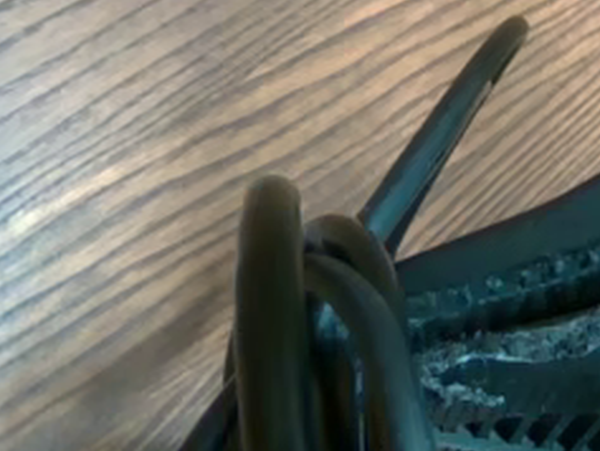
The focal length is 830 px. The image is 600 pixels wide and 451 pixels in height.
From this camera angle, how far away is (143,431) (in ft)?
0.86

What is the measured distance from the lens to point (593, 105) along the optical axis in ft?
1.26

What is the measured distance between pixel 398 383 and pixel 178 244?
0.694 feet

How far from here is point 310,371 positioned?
7.1cm

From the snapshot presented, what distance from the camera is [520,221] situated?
0.10 meters

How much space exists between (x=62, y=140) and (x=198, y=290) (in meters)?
0.06

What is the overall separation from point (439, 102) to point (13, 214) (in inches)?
6.72

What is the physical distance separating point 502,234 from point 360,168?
217 mm

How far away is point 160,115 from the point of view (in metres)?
0.28

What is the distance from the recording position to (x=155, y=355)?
10.51 inches

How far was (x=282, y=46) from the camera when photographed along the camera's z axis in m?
0.30

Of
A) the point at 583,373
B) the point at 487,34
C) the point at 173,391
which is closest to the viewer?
the point at 583,373

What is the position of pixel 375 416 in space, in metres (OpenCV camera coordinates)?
(0.007, 0.016, 0.069)

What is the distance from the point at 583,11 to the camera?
39.0 centimetres

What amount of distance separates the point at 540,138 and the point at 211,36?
157mm

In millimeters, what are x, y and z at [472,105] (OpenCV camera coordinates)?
(68, -47, 322)

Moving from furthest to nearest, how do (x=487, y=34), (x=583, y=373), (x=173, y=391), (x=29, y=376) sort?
(x=487, y=34) > (x=173, y=391) > (x=29, y=376) > (x=583, y=373)

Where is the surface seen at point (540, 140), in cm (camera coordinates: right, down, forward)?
(10.8, -3.8, 36.5)

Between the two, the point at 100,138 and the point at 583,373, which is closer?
the point at 583,373

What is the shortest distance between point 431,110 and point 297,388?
0.912 feet

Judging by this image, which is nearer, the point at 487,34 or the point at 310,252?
the point at 310,252

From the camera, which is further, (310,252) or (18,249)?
(18,249)

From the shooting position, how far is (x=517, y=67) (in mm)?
363
